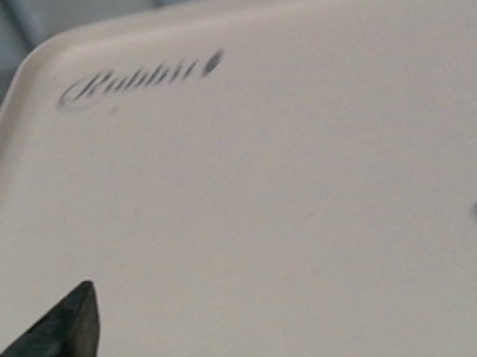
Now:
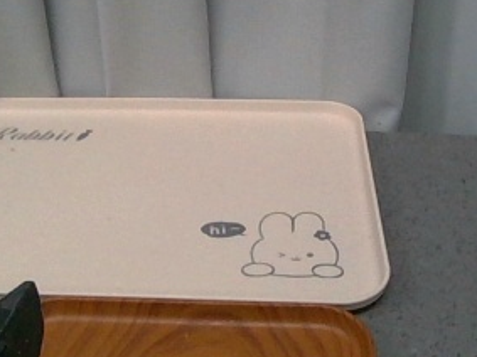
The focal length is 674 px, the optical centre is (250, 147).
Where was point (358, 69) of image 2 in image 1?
out of view
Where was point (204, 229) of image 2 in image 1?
out of view
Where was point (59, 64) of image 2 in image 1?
out of view
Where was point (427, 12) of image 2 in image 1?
out of view
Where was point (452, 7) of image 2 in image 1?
out of view
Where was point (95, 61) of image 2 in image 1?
out of view
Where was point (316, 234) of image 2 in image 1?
out of view
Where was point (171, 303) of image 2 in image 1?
out of view
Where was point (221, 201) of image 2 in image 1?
out of view
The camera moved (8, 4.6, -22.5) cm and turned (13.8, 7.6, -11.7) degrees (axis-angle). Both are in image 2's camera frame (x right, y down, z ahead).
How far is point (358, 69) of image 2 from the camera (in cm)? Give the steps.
Same point in image 1: out of view, so can't triangulate
Depth ≈ 60.8 cm
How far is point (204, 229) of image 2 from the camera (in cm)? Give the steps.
Same point in image 1: out of view, so can't triangulate
Depth ≈ 49.6 cm
